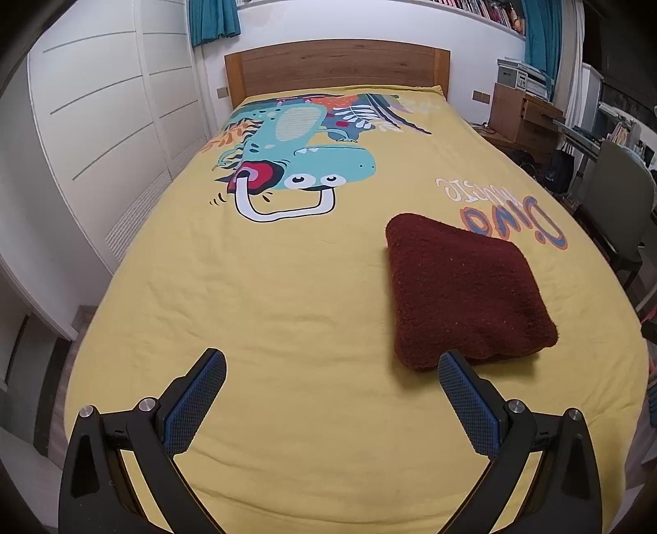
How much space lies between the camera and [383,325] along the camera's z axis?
1.143 feet

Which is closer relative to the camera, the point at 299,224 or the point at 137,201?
the point at 299,224

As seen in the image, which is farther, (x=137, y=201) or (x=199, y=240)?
(x=137, y=201)

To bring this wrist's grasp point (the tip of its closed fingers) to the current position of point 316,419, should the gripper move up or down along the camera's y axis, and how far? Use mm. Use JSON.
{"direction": "down", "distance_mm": 137}

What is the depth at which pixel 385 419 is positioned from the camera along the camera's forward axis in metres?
0.266

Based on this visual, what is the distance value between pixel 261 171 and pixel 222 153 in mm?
363

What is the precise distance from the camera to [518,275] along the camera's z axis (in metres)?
0.301

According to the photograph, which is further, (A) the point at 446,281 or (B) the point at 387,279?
(B) the point at 387,279

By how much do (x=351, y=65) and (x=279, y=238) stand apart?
156.6cm

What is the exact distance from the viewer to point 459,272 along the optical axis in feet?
1.025

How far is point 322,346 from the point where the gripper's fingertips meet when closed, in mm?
215

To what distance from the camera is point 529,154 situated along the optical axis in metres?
1.267

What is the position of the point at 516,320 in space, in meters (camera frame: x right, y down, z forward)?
(0.256, 0.059, 0.276)

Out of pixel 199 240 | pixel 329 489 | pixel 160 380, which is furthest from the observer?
pixel 199 240

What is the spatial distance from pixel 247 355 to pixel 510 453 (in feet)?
1.102

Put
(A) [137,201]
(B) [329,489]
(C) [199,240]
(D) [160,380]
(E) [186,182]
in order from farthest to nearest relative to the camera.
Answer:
(A) [137,201], (E) [186,182], (C) [199,240], (D) [160,380], (B) [329,489]

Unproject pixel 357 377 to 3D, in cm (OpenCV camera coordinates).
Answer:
(3.3, 12.7, 30.5)

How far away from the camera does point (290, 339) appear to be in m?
0.344

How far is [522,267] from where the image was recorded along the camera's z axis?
309mm

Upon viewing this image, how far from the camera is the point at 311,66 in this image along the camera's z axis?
1248 mm

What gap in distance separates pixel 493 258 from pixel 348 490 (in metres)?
0.372

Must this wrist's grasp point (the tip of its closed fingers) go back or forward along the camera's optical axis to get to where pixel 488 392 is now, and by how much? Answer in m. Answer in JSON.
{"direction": "back", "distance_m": 0.060}

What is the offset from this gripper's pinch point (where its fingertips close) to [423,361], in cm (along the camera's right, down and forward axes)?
(11.0, 6.4, 14.3)

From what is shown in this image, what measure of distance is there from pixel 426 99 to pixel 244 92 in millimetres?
1214

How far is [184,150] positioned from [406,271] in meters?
1.608

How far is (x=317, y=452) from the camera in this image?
24.5cm

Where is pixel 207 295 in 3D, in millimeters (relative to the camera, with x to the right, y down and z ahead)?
(-214, 30, 401)
